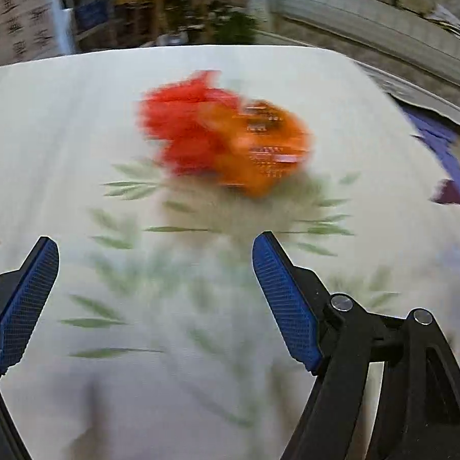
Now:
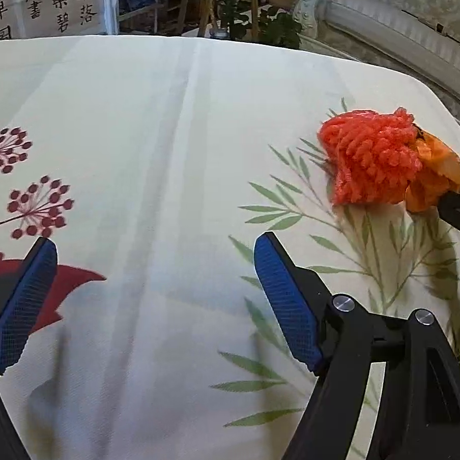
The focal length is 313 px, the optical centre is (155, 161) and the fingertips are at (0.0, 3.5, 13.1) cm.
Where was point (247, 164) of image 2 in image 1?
[120, 150]
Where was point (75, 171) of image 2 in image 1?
out of view
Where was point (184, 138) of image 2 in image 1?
[69, 138]
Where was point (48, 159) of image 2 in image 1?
out of view
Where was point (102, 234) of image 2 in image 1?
[3, 213]
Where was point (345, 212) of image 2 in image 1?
[198, 180]
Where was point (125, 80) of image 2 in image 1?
[34, 98]
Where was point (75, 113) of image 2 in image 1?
out of view
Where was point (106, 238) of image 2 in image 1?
[5, 216]
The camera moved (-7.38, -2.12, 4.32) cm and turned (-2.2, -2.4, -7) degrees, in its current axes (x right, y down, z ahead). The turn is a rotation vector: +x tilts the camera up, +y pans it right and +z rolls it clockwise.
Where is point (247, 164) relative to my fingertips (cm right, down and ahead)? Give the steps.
Same point in image 1: (120, 150)
Lens distortion: small
Without the rotation = (120, 150) rotated by (2.2, 2.4, 7) degrees = (135, 135)
Shift in x = 135 - 247 = -112 px
Pixels from centre = 135 - 155 = -20 px
Depth = (focal length × move right - pixels from centre × move ahead) / shift = (313 × (-7.38) - (-20) × 4.32) / (-112) = (-2309.94 - (-86.4)) / (-112) = -2223.54 / (-112) = 19.9 cm
Right of the camera ≈ 6.0 cm
Down from the camera ≈ 0.2 cm
From the fingertips = (right, down, depth) - fingertips = (6.0, 0.2, 19.9) - (0.0, 3.5, 13.1) = (6.0, -3.3, 6.8) cm
Between the fingers? no
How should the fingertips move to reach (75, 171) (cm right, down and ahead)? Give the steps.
Same point in image 1: out of view, so can't triangulate
Estimated depth ≈ 18.4 cm
Right of the camera = (x - centre x) × depth / focal length = (75 - 155) × 18.4 / 313 = -4.7 cm
Down from the camera = (y - centre y) × depth / focal length = (171 - 161) × 18.4 / 313 = 0.6 cm
From the fingertips = (right, down, depth) - fingertips = (-4.7, 0.6, 18.4) - (0.0, 3.5, 13.1) = (-4.7, -2.9, 5.3) cm
Between the fingers? no
